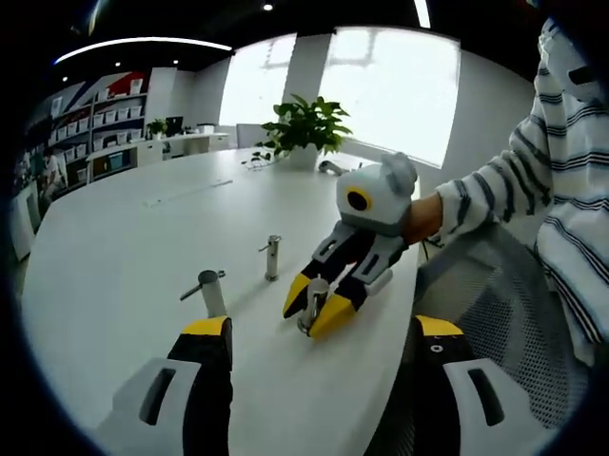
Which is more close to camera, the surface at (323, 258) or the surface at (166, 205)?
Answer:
The surface at (323, 258)
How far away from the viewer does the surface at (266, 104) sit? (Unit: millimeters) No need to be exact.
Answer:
2867 millimeters
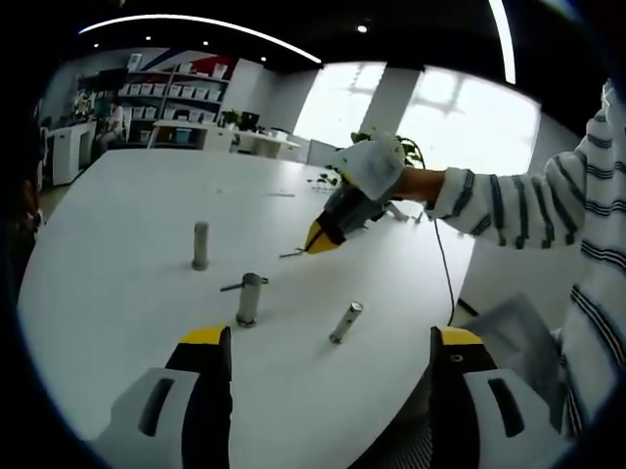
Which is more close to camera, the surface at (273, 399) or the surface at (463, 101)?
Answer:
The surface at (273, 399)
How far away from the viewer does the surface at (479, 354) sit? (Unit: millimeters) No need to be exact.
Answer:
66 millimeters
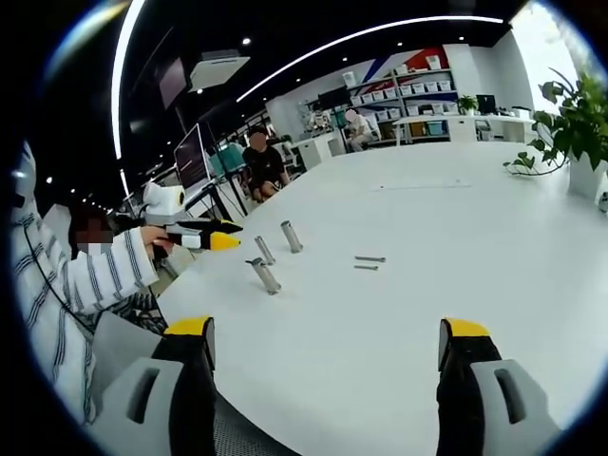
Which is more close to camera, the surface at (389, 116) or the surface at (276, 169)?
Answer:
The surface at (276, 169)
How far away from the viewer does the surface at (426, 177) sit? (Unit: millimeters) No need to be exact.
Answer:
507 millimeters
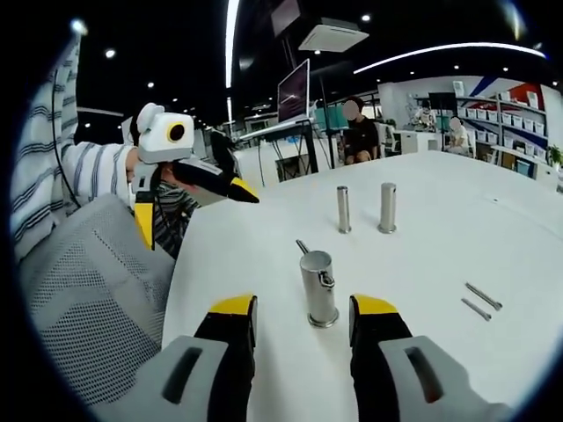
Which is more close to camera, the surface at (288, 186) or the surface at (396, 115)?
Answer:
The surface at (288, 186)
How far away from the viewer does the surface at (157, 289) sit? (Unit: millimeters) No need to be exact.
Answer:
188 millimeters
